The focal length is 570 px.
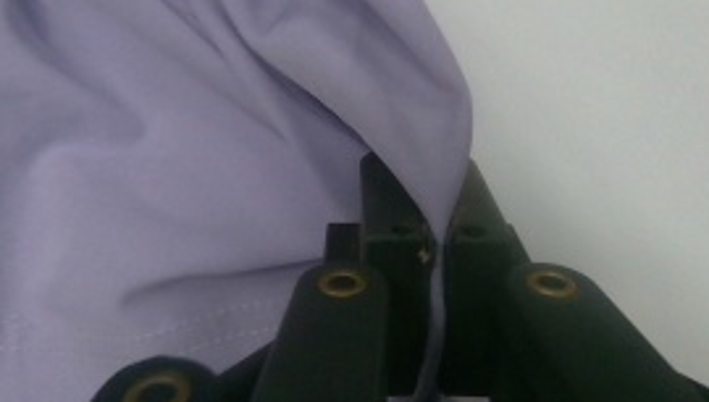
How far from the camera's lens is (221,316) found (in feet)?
0.436

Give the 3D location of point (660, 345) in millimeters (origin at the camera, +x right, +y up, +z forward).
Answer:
(74, -35, 140)

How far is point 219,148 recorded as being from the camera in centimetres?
15.3

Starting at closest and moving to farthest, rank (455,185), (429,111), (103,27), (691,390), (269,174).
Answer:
(691,390)
(455,185)
(429,111)
(269,174)
(103,27)

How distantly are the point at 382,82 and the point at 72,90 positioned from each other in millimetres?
97

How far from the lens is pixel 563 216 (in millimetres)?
156

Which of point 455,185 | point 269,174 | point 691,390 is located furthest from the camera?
point 269,174

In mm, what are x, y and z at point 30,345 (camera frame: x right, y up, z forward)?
(-70, -31, 125)

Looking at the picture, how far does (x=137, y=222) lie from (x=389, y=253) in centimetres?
8.8

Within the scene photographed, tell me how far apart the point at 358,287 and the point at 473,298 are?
1.6cm

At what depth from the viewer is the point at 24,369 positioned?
0.122 meters

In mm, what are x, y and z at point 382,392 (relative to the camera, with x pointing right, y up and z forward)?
(3, -19, 58)

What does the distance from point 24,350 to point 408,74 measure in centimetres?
10.5

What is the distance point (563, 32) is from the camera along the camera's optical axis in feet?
0.617

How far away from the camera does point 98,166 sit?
0.154 meters

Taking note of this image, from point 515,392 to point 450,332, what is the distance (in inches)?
0.44

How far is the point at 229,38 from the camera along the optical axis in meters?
0.161

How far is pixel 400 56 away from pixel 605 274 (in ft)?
0.253

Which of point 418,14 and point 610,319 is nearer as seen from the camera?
point 610,319

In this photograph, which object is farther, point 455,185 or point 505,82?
point 505,82

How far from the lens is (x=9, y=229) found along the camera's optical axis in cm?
14.8

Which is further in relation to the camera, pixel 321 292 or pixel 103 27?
pixel 103 27

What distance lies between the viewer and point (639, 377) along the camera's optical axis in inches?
2.25
